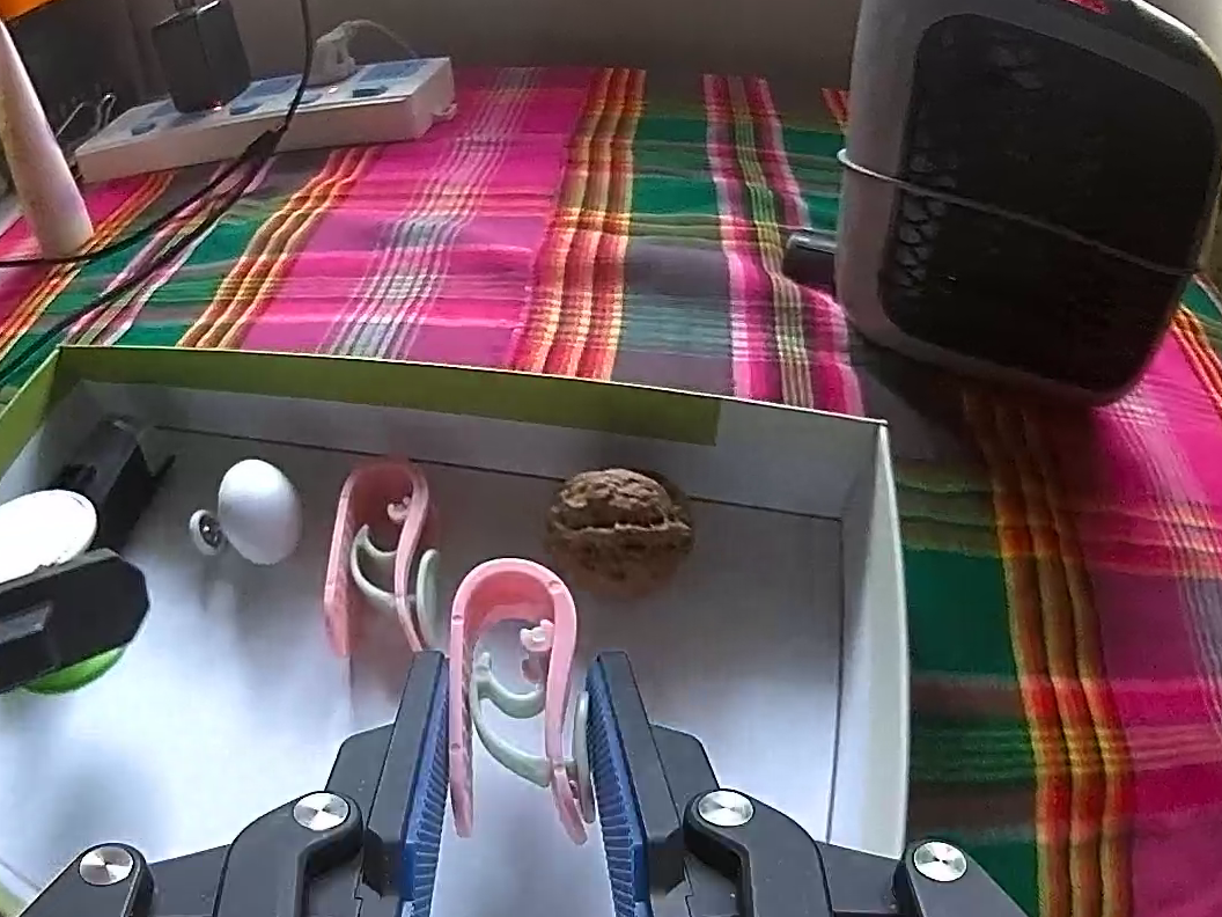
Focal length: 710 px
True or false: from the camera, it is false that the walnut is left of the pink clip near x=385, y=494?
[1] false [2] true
[2] true
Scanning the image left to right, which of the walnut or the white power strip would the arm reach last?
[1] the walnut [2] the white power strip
[1] the walnut
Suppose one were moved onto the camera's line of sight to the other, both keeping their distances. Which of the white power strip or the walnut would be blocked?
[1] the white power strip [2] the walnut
[1] the white power strip
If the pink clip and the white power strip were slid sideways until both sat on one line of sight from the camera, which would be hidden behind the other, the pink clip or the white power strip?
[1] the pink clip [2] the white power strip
[2] the white power strip
